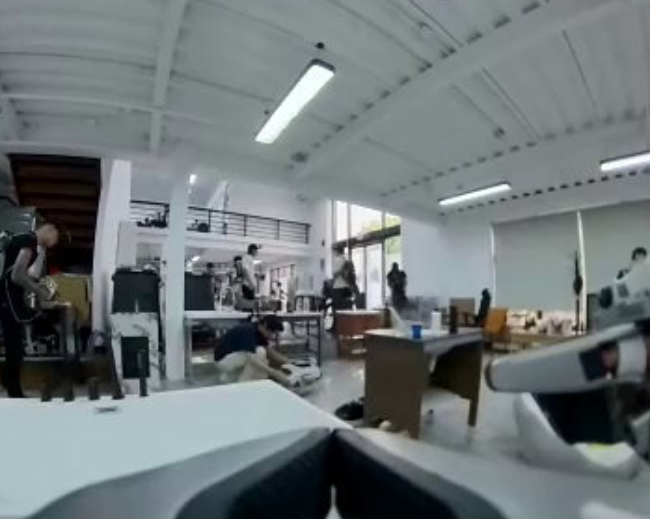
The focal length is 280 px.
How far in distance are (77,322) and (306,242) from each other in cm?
408.6

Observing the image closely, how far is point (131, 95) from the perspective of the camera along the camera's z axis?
2224 mm

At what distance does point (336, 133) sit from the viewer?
3.122 m

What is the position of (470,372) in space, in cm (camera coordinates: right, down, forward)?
(108.7, 83.2, 185.2)

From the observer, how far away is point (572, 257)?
3.805 metres

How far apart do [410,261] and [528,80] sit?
13.058 ft

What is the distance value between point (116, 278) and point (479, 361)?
374.9 centimetres

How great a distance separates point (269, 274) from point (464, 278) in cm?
385.7

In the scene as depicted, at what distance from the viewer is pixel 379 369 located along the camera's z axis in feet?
5.403

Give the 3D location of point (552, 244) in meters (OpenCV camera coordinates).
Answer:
(3.851, -0.330, 4.039)

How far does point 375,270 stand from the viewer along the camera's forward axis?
523.7cm

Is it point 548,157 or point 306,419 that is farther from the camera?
point 548,157

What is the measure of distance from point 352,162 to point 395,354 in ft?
9.721

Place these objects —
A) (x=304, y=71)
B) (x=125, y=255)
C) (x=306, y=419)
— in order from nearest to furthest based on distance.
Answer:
(x=306, y=419)
(x=304, y=71)
(x=125, y=255)

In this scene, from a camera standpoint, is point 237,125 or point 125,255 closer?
point 237,125

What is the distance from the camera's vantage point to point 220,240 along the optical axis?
206.24 inches

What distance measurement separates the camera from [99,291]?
2.712 meters

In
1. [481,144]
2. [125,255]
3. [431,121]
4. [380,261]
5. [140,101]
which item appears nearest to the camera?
[140,101]

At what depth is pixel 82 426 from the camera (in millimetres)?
627

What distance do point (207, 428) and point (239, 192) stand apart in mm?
5003

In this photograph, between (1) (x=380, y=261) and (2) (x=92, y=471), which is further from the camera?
(1) (x=380, y=261)

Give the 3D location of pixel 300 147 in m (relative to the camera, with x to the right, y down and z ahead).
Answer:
(-0.307, -1.431, 3.500)

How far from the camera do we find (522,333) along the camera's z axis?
12.841 ft
